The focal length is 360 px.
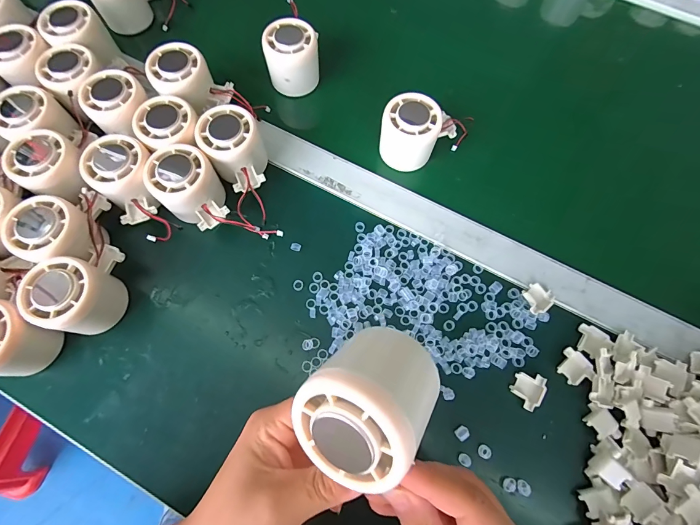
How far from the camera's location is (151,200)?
1.085ft

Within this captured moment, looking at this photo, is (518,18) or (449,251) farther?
(518,18)

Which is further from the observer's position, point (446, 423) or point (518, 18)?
point (518, 18)

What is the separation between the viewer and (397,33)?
62.4cm

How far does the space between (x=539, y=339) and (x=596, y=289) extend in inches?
3.04

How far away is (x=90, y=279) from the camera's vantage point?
0.917ft

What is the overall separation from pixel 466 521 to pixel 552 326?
210 millimetres

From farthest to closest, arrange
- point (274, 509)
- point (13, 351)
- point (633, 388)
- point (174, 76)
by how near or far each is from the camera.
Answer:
point (174, 76), point (633, 388), point (13, 351), point (274, 509)

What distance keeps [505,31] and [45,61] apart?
0.620m

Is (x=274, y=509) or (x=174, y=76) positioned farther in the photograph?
(x=174, y=76)

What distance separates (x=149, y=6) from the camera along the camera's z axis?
1.417 ft

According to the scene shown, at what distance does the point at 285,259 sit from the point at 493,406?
0.224 metres

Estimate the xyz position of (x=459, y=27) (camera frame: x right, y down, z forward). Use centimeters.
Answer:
(18.4, -39.5, 60.1)

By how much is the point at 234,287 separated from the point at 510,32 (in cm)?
59.2

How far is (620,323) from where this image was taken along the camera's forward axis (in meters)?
0.326

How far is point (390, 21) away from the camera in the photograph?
2.006 feet

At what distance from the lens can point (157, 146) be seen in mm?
318

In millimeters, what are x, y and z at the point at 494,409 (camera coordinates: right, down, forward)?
(121, 124, 301)

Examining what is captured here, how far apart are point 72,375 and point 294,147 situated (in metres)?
0.291

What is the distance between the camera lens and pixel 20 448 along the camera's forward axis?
0.813 m

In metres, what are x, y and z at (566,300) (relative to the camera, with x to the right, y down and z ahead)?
(0.202, 0.036, 0.334)

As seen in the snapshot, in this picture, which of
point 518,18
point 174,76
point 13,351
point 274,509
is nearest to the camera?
point 274,509

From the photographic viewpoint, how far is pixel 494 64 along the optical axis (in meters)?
0.615
